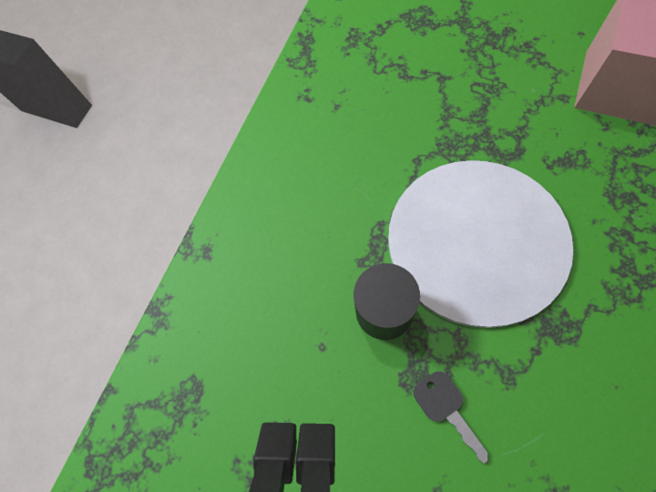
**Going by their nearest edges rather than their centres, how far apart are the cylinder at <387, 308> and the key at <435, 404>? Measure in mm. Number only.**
26

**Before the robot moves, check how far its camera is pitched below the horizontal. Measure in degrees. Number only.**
68

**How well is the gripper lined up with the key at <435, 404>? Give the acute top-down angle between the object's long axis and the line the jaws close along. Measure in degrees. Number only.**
55

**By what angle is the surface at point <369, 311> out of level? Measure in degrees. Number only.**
0

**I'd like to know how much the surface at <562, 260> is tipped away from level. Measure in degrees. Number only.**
0

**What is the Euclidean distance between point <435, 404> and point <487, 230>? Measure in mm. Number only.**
103

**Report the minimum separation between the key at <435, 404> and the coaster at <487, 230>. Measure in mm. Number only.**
28

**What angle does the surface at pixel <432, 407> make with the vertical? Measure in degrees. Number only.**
90

